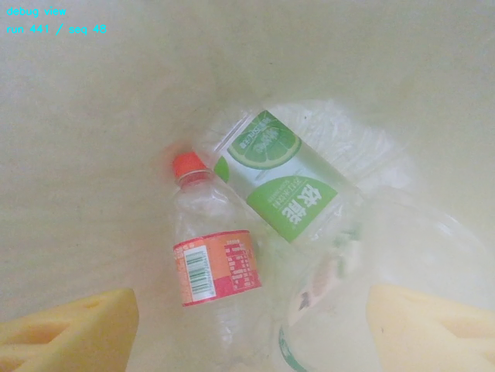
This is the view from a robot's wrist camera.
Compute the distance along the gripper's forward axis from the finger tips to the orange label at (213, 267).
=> 89 mm
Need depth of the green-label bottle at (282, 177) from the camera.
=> 197 mm
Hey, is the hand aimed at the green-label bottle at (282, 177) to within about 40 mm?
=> yep
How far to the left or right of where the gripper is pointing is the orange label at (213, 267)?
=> left: 24 mm
